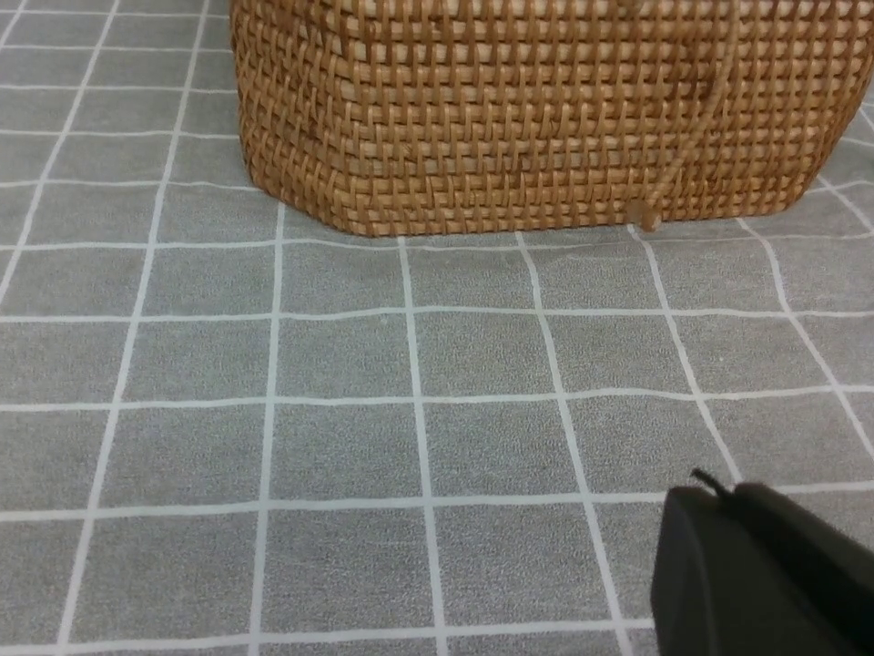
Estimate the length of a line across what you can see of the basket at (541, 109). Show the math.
Actual span ≈ 24.5 cm
Edges: (239, 118), (851, 118)
Span in pixels = 851 - 239 = 612 px
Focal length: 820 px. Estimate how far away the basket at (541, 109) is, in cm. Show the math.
Distance from the camera = focal length * actual span / span in pixels = 820 * 24.5 / 612 = 32.8 cm
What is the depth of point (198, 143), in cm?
37.0
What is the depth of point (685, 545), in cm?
10.2
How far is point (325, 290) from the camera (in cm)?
30.5
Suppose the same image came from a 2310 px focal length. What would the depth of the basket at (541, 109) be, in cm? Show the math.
Distance from the camera = focal length * actual span / span in pixels = 2310 * 24.5 / 612 = 92.5 cm
